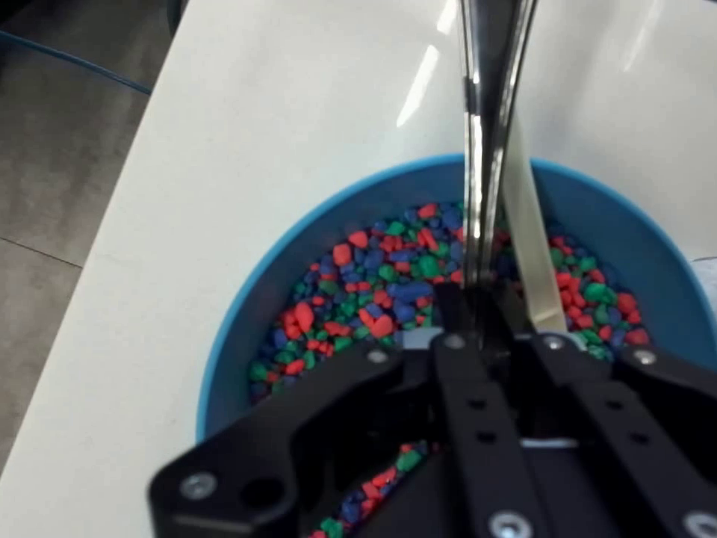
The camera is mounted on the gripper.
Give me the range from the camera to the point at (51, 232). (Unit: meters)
~1.001 meters
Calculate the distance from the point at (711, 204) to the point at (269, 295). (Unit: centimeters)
~20.6 centimeters
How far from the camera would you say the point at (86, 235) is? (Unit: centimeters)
~100.9 centimeters
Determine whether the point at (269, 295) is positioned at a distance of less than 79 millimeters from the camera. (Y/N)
N
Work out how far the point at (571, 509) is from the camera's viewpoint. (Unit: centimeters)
~8.1 centimeters
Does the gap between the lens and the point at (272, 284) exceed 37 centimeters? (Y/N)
N
